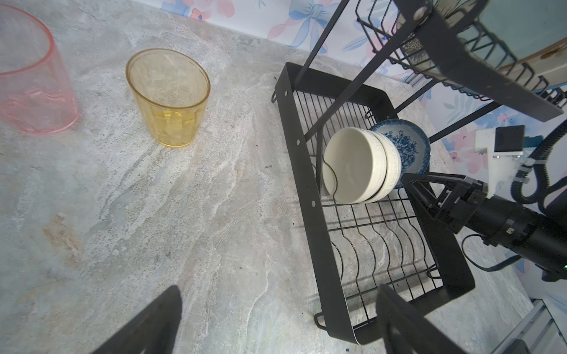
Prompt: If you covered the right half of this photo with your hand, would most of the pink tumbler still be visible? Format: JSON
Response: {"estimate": "yes"}

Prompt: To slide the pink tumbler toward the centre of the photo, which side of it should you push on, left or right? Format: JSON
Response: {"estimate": "left"}

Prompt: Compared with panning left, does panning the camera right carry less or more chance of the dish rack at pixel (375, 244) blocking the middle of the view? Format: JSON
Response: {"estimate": "more"}

